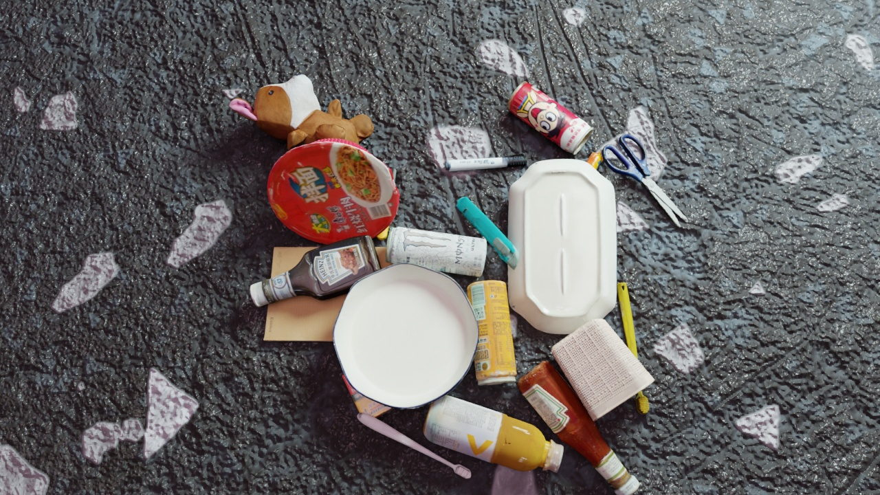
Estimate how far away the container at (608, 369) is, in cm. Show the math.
Endpoints: (576, 329), (624, 401)
Physical size ≈ 12.0 cm
Size in pixels = √((624 − 576)² + (401 − 329)²) = 87 px
Focal length ≈ 630 px
Depth = focal length × physical size / size in pixels = 630 × 12.0 / 87 = 86.9 cm
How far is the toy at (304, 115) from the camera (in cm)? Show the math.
Endpoints: (230, 102), (373, 130)
Physical size ≈ 23.0 cm
Size in pixels = √((373 − 230)² + (130 − 102)²) = 146 px
Depth = focal length × physical size / size in pixels = 630 × 23.0 / 146 = 99.2 cm
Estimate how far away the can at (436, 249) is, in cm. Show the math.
Endpoints: (386, 244), (485, 258)
Physical size ≈ 15.1 cm
Size in pixels = √((485 − 386)² + (258 − 244)²) = 100 px
Depth = focal length × physical size / size in pixels = 630 × 15.1 / 100 = 95.1 cm
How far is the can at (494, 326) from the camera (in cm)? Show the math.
Endpoints: (486, 280), (497, 384)
Physical size ≈ 15.1 cm
Size in pixels = √((497 − 486)² + (384 − 280)²) = 105 px
Depth = focal length × physical size / size in pixels = 630 × 15.1 / 105 = 90.6 cm
